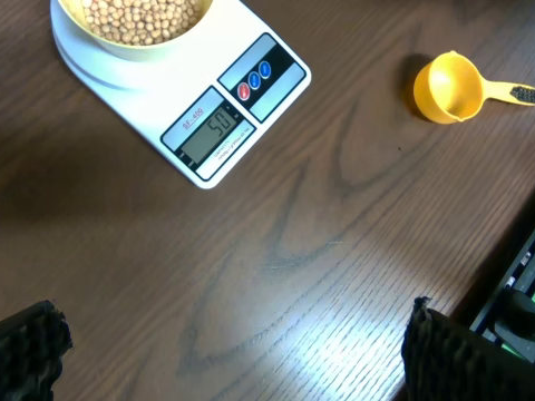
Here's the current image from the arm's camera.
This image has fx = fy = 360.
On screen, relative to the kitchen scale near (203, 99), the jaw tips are lower.
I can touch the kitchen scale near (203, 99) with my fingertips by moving 31 mm left, 12 mm up and 251 mm forward.
